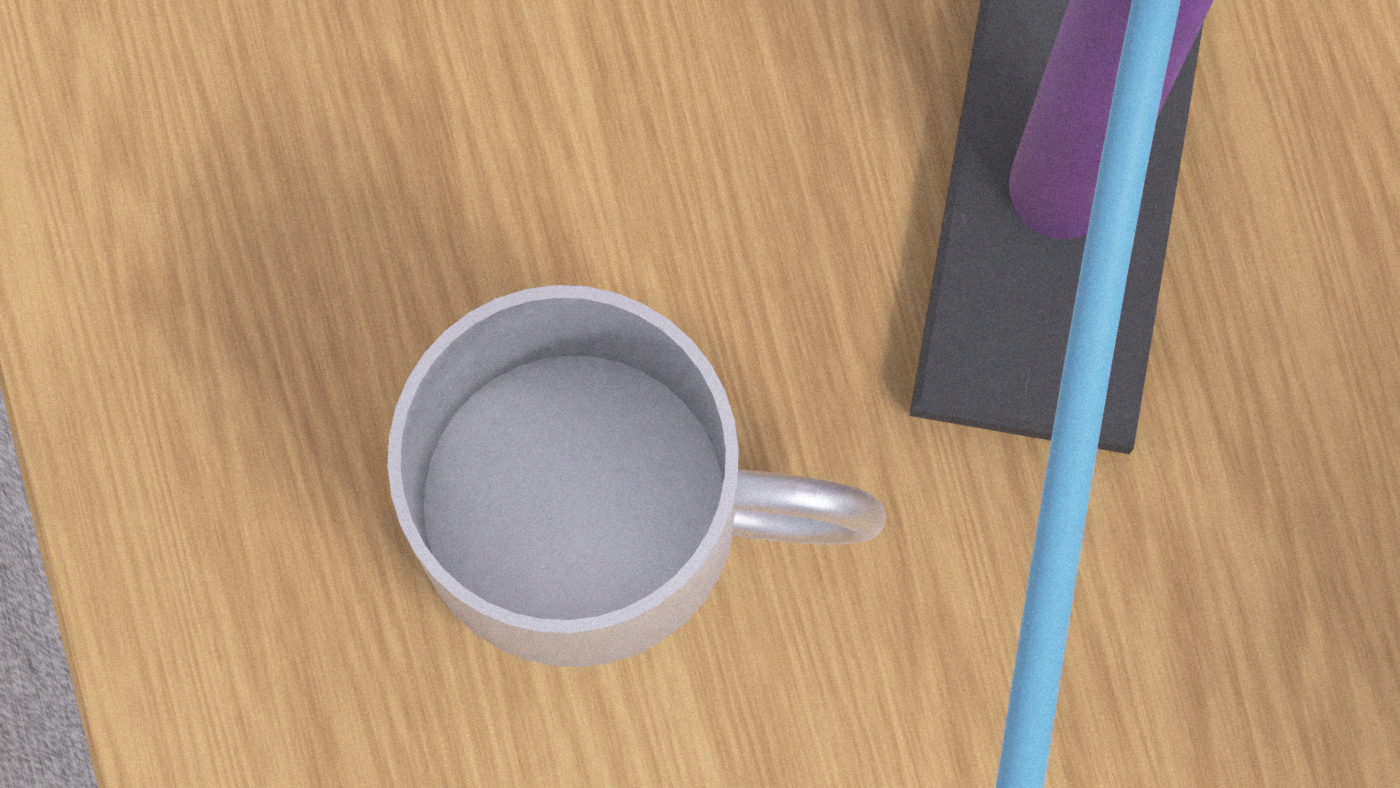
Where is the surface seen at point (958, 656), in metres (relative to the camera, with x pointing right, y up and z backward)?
(0.065, -0.067, -1.094)

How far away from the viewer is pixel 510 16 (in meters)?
1.119

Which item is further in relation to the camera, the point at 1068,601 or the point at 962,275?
the point at 962,275

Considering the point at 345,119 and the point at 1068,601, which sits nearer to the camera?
the point at 1068,601

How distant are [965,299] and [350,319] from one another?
15.8 centimetres

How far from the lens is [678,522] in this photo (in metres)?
1.095

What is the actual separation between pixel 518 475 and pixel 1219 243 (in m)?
0.190

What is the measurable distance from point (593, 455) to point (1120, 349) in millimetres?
136

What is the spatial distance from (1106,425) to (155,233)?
0.815ft

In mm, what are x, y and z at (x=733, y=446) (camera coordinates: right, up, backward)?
(8, -12, -1012)

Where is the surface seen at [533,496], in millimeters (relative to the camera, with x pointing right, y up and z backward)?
(-42, -26, -1096)

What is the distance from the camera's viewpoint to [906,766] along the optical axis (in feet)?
3.575

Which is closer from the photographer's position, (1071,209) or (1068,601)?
(1068,601)

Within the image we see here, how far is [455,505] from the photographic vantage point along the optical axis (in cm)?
109.6

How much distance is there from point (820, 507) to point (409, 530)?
9.8cm

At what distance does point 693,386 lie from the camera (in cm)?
105.2

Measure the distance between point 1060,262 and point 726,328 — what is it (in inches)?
3.43

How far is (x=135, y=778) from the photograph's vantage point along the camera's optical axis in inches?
42.89

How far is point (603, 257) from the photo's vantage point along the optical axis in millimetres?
1109

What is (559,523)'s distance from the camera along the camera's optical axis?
3.592 ft

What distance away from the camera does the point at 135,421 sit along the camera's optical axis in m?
1.103
